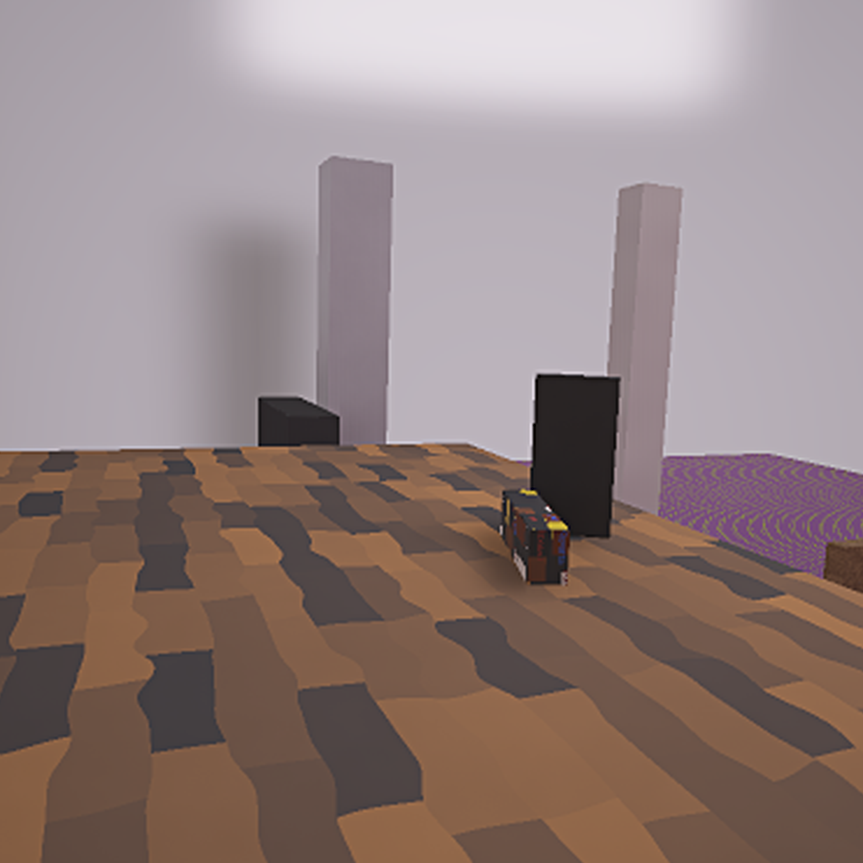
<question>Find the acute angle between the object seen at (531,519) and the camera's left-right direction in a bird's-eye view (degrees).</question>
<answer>87</answer>
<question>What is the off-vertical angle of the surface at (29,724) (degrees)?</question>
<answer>90</answer>
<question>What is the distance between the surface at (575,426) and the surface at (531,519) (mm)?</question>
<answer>108</answer>
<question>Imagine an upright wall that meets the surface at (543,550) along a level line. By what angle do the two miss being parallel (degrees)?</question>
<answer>0</answer>
